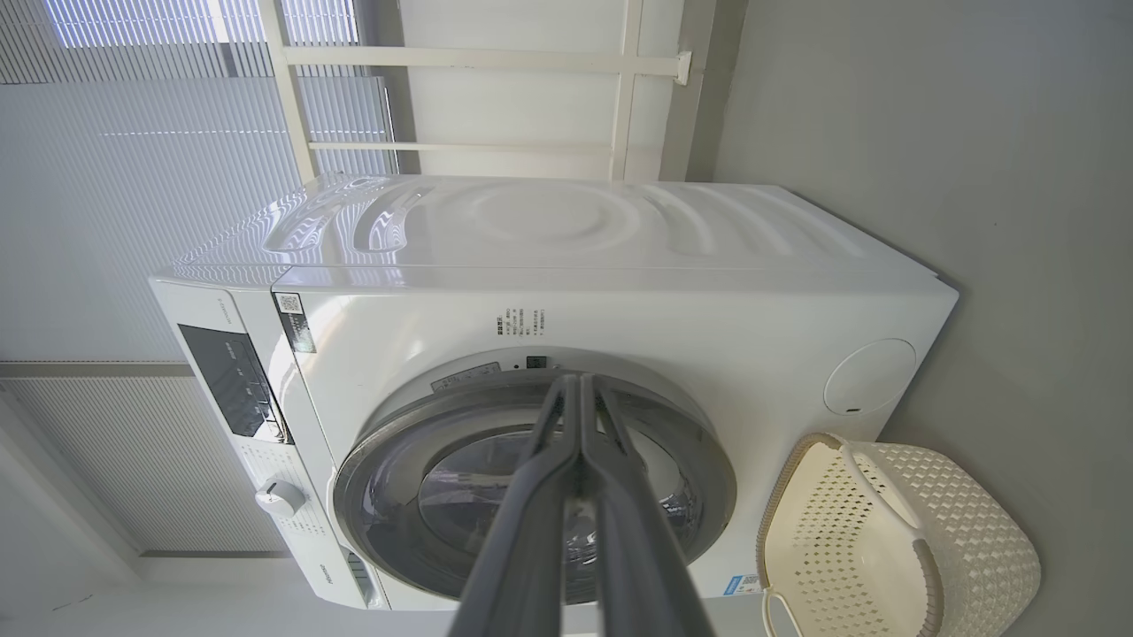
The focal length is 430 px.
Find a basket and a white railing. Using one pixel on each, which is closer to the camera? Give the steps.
Basket: pixel (898, 556), depth ≈ 52.2 cm
White railing: pixel (623, 63), depth ≈ 97.9 cm
Compare the depths: 52.2 < 97.9
Closer: basket
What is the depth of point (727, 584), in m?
0.665
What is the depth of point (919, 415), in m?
0.476
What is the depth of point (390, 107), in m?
1.081
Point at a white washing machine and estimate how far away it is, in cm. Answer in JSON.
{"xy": [387, 310], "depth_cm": 38.9}
